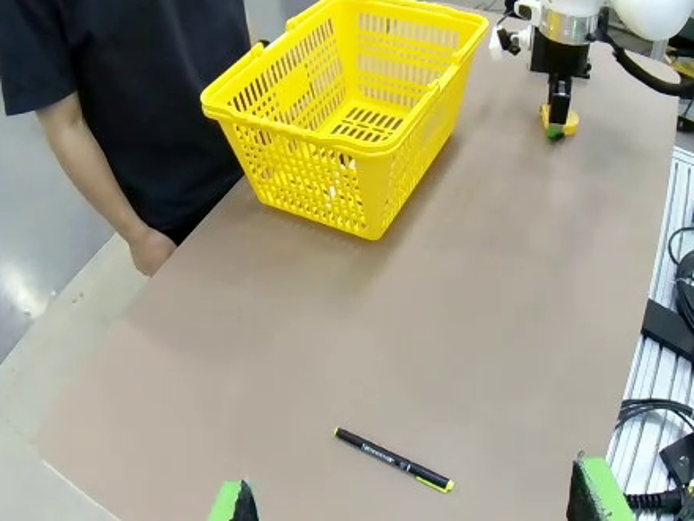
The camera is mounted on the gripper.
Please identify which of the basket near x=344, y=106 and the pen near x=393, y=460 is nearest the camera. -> pen
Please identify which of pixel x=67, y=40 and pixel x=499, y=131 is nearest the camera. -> pixel x=67, y=40
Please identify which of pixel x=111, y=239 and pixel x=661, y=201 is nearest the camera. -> pixel x=661, y=201
